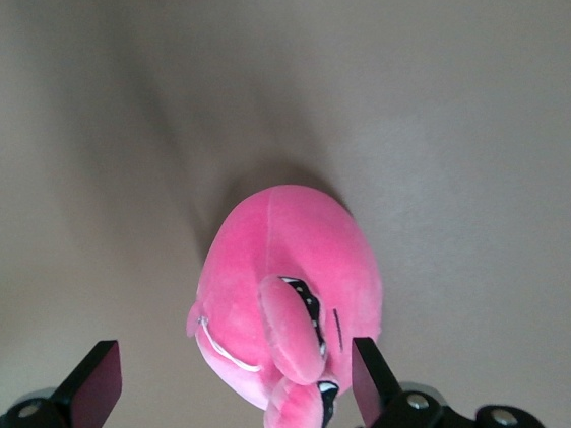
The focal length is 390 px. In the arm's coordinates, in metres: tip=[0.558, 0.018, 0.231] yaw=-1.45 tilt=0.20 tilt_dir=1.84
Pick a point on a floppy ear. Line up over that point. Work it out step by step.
Floppy ear: pixel (291, 335)
Spot straight below the gripper: (264, 290)
Gap right in the image ≈ 0.017 m
Gap up in the image ≈ -0.018 m
Image right, in the arm's axes = (cos(yaw), sin(yaw)) = (cos(-1.45), sin(-1.45)) = (0.121, -0.993)
Image up, in the arm's axes = (-sin(yaw), cos(yaw)) = (0.993, 0.121)
Move = gap right × image right + gap up × image up = 0.017 × (0.121, -0.993) + (-0.018) × (0.993, 0.121) = (-0.016, -0.019) m
Target = tip + move = (0.558, 0.018) + (-0.016, -0.019) = (0.542, -0.001) m
Length of the move = √((-0.016)² + (-0.019)²) = 0.025 m
Already lined up (within 0.02 m)? 0.025 ≥ 0.02, so no
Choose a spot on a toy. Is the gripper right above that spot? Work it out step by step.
Toy: pixel (291, 287)
Spot straight below the gripper: (264, 290)
Gap right in the image ≈ 0.014 m
Gap up in the image ≈ 0.000 m
Image right, in the arm's axes = (cos(yaw), sin(yaw)) = (cos(-1.45), sin(-1.45)) = (0.121, -0.993)
Image up, in the arm's axes = (-sin(yaw), cos(yaw)) = (0.993, 0.121)
Move = gap right × image right + gap up × image up = 0.014 × (0.121, -0.993) + 0.000 × (0.993, 0.121) = (0.002, -0.014) m
Target = tip + move = (0.558, 0.018) + (0.002, -0.014) = (0.560, 0.004) m
Length of the move = √(0.002² + (-0.014)²) = 0.014 m
Lined up (within 0.02 m)? 0.014 < 0.02, so yes
